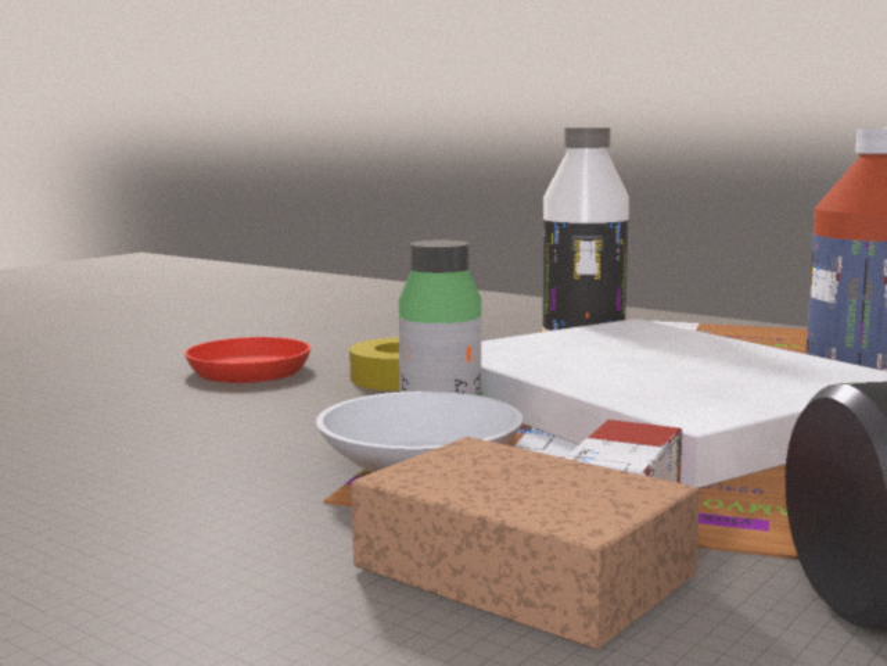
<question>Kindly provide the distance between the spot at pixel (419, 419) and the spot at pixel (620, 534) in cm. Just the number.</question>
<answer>20.0</answer>
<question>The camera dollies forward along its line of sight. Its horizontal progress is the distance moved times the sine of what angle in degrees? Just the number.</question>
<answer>79</answer>
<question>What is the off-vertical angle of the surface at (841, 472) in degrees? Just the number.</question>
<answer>0</answer>
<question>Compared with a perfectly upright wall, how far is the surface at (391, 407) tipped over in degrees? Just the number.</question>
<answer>35</answer>
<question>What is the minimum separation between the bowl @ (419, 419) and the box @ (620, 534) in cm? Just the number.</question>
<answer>1.0</answer>
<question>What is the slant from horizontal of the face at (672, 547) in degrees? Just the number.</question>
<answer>90</answer>
